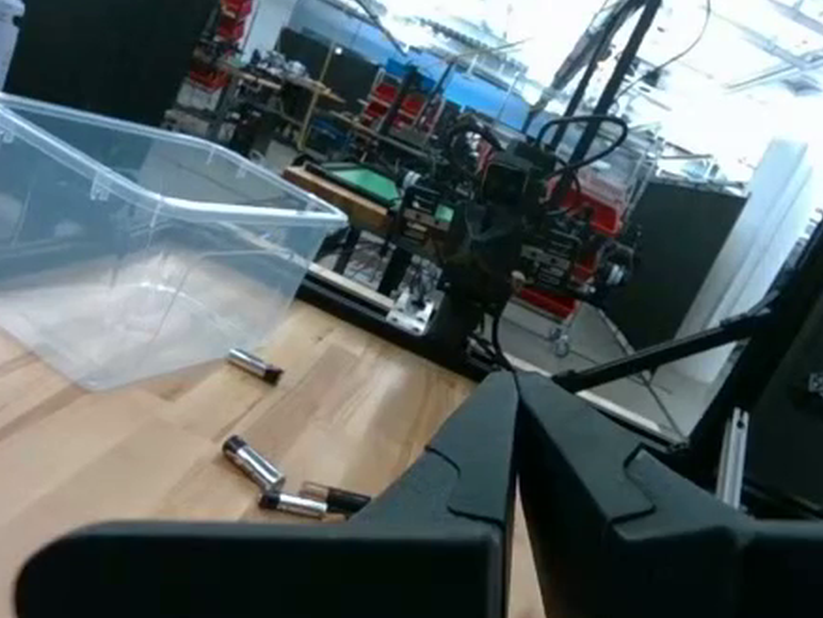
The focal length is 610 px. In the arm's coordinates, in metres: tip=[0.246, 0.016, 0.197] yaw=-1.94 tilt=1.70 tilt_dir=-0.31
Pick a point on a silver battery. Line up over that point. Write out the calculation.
Silver battery: pixel (242, 453)
Going straight down, the gripper lands: below the picture
Error right in the picture ≈ -0.088 m
Error up in the picture ≈ 0.280 m
Picture right, in the arm's axes = (cos(yaw), sin(yaw)) = (cos(-1.94), sin(-1.94)) = (-0.361, -0.933)
Picture up, in the arm's axes = (-sin(yaw), cos(yaw)) = (0.933, -0.361)
Move = error right × picture right + error up × picture up = -0.088 × (-0.361, -0.933) + 0.280 × (0.933, -0.361) = (0.293, -0.019) m
New position = tip + move = (0.246, 0.016) + (0.293, -0.019) = (0.539, -0.003) m
Distance to move = √(0.293² + (-0.019)²) = 0.294 m
Lined up already (within 0.02 m)? 0.294 ≥ 0.02, so no
